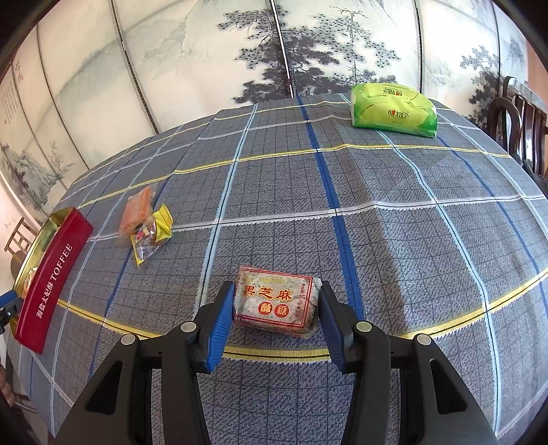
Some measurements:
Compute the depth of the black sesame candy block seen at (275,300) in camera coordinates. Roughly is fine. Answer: Somewhere near 11 cm.
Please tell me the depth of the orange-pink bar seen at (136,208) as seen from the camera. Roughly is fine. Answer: Maybe 20 cm.
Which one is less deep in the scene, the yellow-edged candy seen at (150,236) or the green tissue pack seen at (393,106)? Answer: The yellow-edged candy, it seems.
